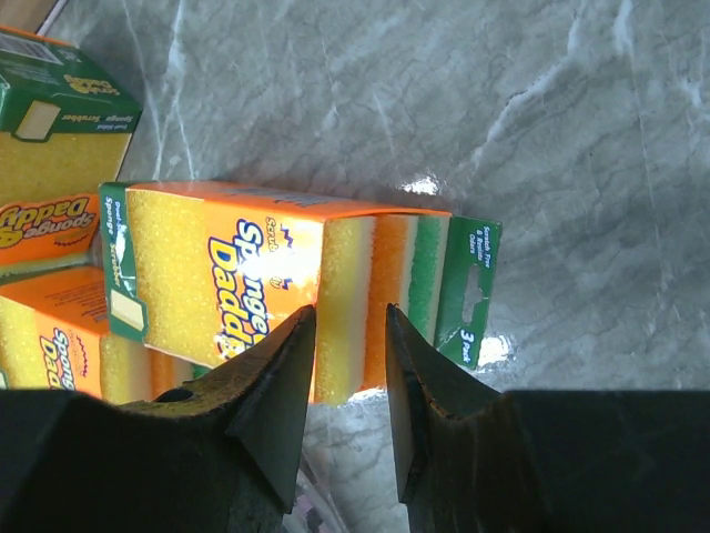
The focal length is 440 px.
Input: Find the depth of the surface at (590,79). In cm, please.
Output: Approximately 16.1 cm.
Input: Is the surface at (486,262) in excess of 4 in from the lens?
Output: Yes.
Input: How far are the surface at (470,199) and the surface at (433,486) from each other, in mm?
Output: Approximately 145 mm.
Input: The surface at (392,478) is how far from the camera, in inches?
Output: Approximately 9.2 in.
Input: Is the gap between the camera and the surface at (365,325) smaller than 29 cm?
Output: Yes.
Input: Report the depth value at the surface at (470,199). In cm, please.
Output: Approximately 18.8 cm.
